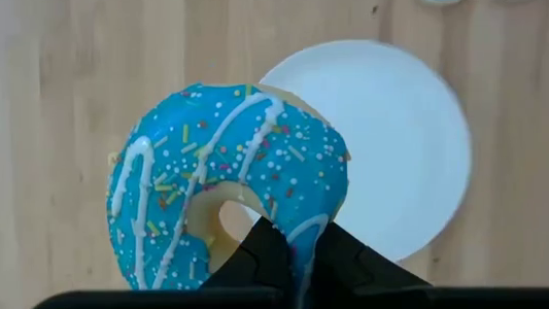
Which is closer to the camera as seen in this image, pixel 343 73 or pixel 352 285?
pixel 352 285

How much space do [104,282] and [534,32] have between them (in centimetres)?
47.3

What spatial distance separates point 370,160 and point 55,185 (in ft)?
1.143

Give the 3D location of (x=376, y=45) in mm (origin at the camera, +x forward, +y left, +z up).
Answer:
(279, -83, 89)

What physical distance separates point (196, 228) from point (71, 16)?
1.200 ft

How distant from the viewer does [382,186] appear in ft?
0.931

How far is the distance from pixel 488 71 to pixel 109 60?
0.356 m

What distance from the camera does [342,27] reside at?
0.295 meters

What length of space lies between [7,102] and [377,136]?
16.43 inches

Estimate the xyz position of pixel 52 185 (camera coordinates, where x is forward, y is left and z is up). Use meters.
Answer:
(0.373, 0.260, -0.037)

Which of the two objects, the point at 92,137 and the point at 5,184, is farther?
the point at 5,184

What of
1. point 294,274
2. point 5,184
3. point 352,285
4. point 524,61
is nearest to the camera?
point 352,285

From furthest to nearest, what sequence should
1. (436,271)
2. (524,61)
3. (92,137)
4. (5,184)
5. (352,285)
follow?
1. (5,184)
2. (92,137)
3. (436,271)
4. (524,61)
5. (352,285)

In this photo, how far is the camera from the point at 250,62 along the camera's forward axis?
314 millimetres

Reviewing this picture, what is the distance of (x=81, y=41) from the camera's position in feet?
1.150

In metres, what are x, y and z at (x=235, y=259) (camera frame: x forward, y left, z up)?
(0.069, 0.008, -0.022)

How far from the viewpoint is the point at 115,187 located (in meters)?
0.099

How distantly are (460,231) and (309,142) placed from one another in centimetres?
26.0

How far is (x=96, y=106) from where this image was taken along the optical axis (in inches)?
13.89

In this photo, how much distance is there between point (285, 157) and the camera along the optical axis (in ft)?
0.277

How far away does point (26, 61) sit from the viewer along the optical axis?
14.48 inches

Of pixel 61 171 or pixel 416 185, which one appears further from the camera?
pixel 61 171

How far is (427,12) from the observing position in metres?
0.281
